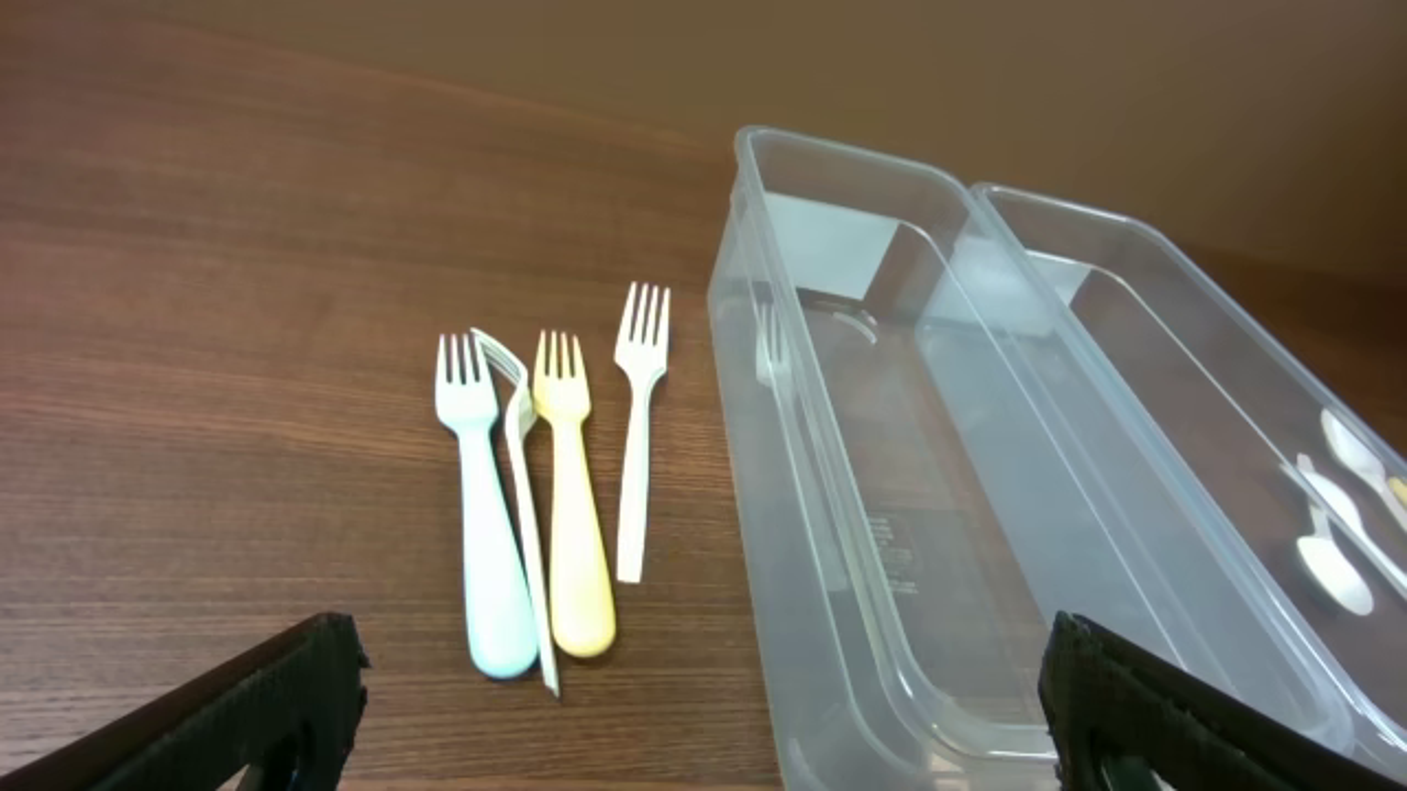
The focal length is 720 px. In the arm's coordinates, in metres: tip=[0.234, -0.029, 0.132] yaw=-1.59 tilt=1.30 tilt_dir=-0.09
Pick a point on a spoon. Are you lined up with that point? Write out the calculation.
Spoon: at (1355, 453)
Spot straight below the gripper: below the picture
Gap right in the picture ≈ 0.314 m
Gap up in the picture ≈ 0.167 m
Picture right, in the arm's axes = (cos(yaw), sin(yaw)) = (cos(-1.59), sin(-1.59)) = (-0.019, -1.000)
Picture up, in the arm's axes = (-sin(yaw), cos(yaw)) = (1.000, -0.019)
Move = gap right × picture right + gap up × picture up = 0.314 × (-0.019, -1.000) + 0.167 × (1.000, -0.019) = (0.161, -0.317) m
Goal = tip + move = (0.234, -0.029) + (0.161, -0.317) = (0.395, -0.346) m
Distance to move = √(0.161² + (-0.317)²) = 0.356 m
Lined up (within 0.02 m)? 0.356 ≥ 0.02, so no
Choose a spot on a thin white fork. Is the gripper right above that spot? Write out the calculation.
Thin white fork: at (643, 341)
Spot straight below the gripper: below the picture
Gap right in the picture ≈ 0.005 m
Gap up in the picture ≈ 0.245 m
Picture right, in the arm's axes = (cos(yaw), sin(yaw)) = (cos(-1.59), sin(-1.59)) = (-0.019, -1.000)
Picture up, in the arm's axes = (-sin(yaw), cos(yaw)) = (1.000, -0.019)
Move = gap right × picture right + gap up × picture up = 0.005 × (-0.019, -1.000) + 0.245 × (1.000, -0.019) = (0.245, -0.010) m
Goal = tip + move = (0.234, -0.029) + (0.245, -0.010) = (0.479, -0.039) m
Distance to move = √(0.245² + (-0.010)²) = 0.245 m
Lined up (within 0.02 m)? 0.245 ≥ 0.02, so no
